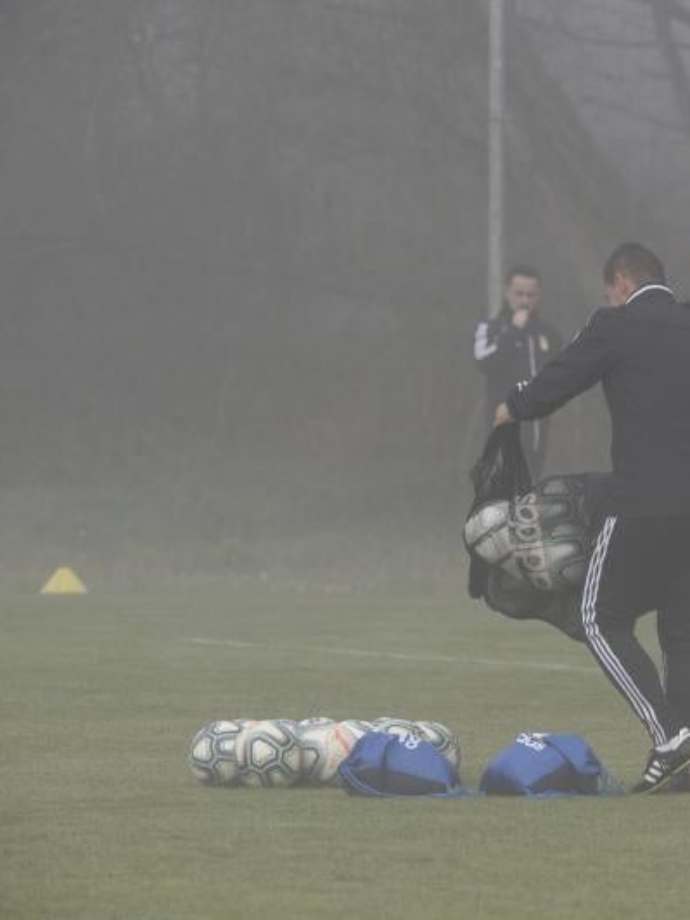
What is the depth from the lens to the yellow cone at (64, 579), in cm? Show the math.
Edges: (39, 591), (88, 591)
Real span parallel to the image plane ≈ 39.5 cm
Span in pixels = 88 - 39 = 49 px
Focal length ≈ 5800 px
Distance = focal length × real span / span in pixels = 5800 × 39.5 / 49 = 4675.5 cm
